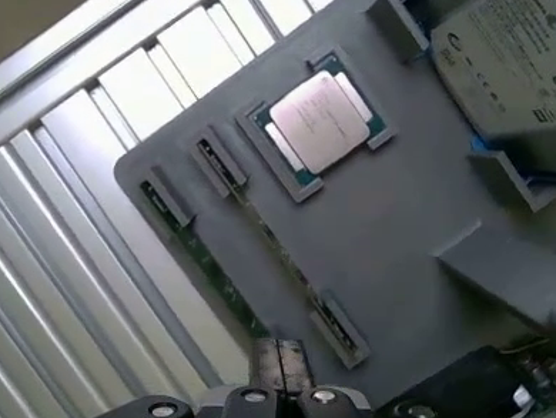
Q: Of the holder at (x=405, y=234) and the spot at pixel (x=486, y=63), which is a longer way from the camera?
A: The holder at (x=405, y=234).
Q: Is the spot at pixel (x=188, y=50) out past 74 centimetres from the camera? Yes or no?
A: No.
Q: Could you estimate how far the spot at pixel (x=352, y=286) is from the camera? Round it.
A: Approximately 31 centimetres.
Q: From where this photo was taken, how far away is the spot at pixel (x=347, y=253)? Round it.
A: Approximately 31 centimetres.
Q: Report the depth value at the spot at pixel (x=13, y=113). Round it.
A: Approximately 30 centimetres.
